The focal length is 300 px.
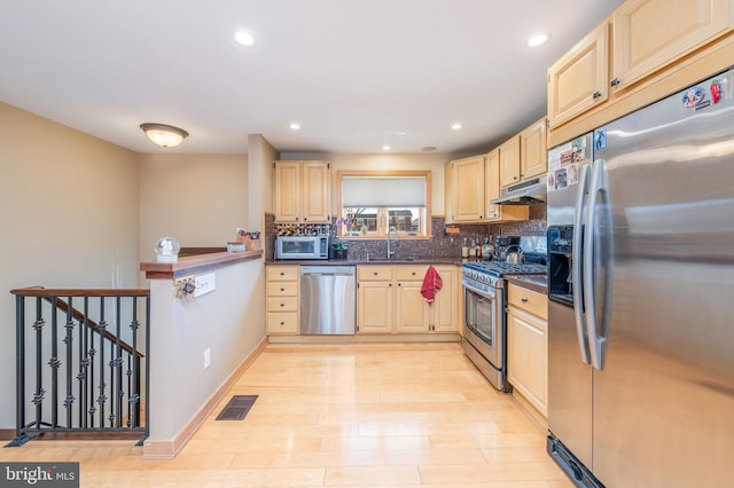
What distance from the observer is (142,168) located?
14.1 ft

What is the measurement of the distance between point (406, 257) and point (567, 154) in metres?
2.76

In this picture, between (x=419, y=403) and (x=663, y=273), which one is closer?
(x=663, y=273)

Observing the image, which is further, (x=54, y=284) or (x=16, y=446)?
(x=54, y=284)

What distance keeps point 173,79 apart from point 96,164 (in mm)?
2346

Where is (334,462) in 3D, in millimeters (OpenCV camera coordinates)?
(-185, 1238, 1681)

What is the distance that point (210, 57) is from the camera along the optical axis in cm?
199

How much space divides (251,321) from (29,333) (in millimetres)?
2082

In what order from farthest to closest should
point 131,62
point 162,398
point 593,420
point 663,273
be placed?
1. point 131,62
2. point 162,398
3. point 593,420
4. point 663,273

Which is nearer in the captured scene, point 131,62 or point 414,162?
point 131,62

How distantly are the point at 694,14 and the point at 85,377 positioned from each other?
357 centimetres

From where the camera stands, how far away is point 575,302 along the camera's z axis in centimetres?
138

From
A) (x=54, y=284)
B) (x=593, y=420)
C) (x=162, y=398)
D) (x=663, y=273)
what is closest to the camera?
(x=663, y=273)

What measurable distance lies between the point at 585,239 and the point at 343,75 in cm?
189

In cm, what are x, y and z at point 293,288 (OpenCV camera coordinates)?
(-89, 53, 357)

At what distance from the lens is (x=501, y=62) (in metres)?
2.04

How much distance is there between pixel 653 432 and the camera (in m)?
1.11

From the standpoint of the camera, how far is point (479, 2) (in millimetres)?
1529

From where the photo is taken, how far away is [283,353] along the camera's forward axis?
3.34m

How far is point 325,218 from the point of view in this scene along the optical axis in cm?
392

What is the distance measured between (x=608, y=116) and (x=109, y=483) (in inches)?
118

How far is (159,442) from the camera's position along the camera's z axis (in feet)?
5.60

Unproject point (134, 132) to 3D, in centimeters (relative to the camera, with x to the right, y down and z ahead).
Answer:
(-268, -129, 342)
